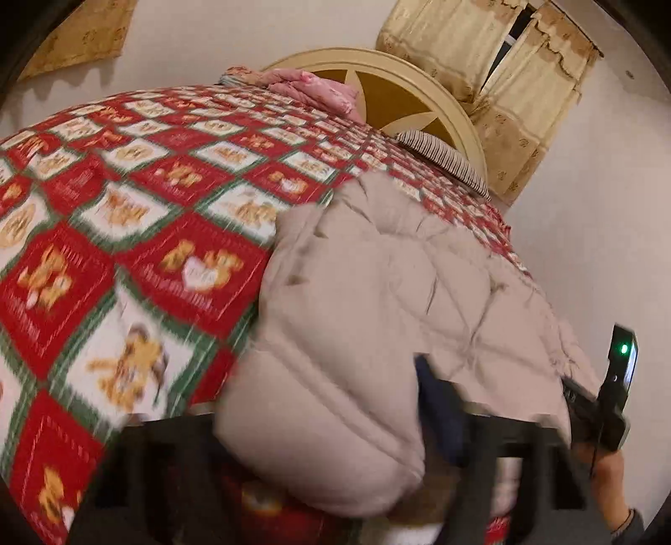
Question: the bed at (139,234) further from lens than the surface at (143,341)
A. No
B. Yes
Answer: B. Yes

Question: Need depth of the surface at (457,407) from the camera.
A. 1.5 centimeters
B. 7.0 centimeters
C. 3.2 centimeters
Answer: B. 7.0 centimeters

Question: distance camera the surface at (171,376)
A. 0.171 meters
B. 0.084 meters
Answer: B. 0.084 meters

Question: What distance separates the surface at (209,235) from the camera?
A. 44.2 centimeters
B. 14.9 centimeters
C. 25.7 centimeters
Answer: B. 14.9 centimeters

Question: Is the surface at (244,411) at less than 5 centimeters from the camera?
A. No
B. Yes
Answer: A. No

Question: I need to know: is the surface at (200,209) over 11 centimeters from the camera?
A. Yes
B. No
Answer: A. Yes

